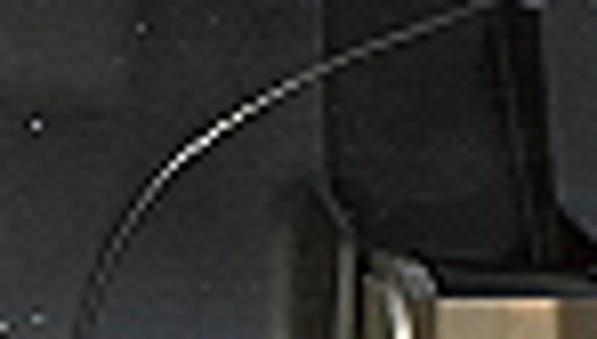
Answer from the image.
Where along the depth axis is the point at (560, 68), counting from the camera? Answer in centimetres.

58.4 cm

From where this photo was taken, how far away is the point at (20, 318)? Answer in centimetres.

39.2 cm

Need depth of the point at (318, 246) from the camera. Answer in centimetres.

43.6 cm

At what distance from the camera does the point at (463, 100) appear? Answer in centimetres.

58.2 cm

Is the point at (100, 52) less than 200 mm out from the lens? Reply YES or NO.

NO

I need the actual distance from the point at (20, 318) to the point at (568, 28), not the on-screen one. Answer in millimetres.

472 mm

